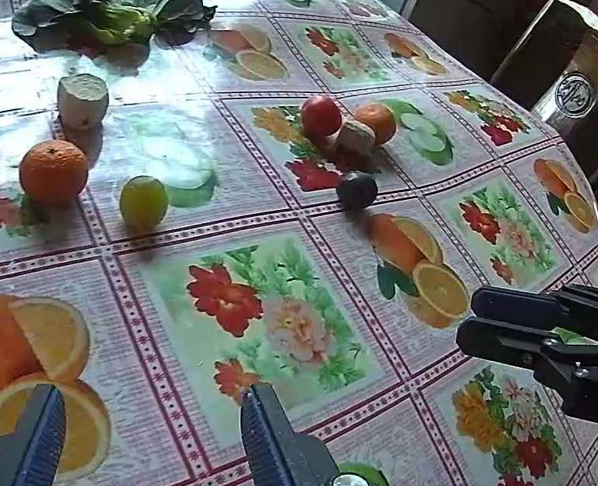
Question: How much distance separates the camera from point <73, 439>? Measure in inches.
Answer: 6.2 inches

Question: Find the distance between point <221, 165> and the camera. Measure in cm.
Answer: 29.7 centimeters

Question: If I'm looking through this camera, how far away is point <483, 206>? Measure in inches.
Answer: 15.6 inches

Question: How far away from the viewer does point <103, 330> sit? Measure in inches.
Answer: 7.6 inches

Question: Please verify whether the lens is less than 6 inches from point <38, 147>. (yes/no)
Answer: no

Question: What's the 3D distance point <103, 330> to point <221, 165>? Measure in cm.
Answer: 14.2 centimeters

